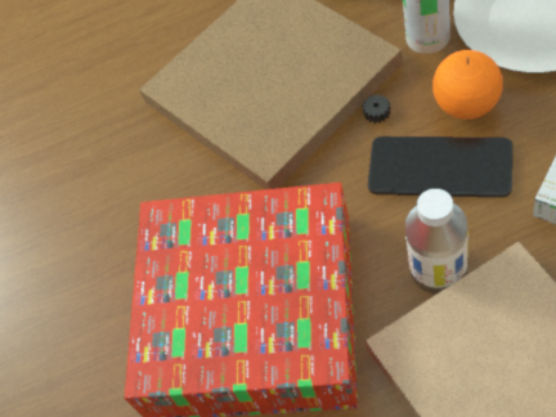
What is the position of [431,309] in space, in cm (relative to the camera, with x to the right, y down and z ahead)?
(14.2, 9.3, 82.8)

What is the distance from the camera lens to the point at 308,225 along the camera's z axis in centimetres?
85.0

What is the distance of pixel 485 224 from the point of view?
2.926ft

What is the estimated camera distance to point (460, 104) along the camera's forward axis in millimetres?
919

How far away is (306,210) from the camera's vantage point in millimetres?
859

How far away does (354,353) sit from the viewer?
0.840 meters

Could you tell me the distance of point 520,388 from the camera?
0.775 m

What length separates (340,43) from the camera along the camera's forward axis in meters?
1.013

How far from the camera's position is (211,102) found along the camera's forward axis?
3.289 feet

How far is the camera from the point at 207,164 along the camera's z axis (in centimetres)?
99.2
